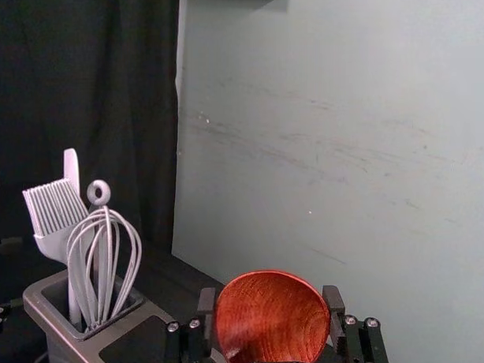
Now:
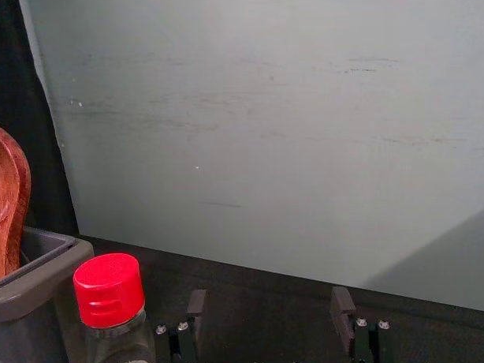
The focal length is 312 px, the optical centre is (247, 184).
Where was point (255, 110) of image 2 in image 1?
[394, 174]
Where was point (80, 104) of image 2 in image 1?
[207, 121]
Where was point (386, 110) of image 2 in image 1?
out of view
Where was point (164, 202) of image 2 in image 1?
[264, 234]
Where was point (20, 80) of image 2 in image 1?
[161, 89]
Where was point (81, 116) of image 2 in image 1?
[205, 132]
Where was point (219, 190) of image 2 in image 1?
[327, 241]
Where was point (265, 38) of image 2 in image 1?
[430, 105]
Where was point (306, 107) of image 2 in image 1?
[457, 188]
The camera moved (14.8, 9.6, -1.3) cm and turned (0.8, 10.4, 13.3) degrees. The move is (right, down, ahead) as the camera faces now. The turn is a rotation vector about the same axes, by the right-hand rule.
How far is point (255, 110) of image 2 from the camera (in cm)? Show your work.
In image 1: (394, 174)
Lens distortion: small
Corrected for the turn = (394, 174) rotated by (-0.8, -10.4, -13.3) degrees = (325, 154)
Disparity in x = 325 − 255 = 70 px
Pixels from centre = 325 − 247 = 78 px
Depth = (focal length × move right − pixels from centre × move ahead) ÷ disparity = (312 × 14.8 − 78 × (-1.3)) ÷ 70 = (4617.6 − (-101.4)) ÷ 70 = 4719 ÷ 70 = 67.4 cm
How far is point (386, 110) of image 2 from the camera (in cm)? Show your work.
In image 1: out of view, so can't triangulate
Depth ≈ 59.1 cm
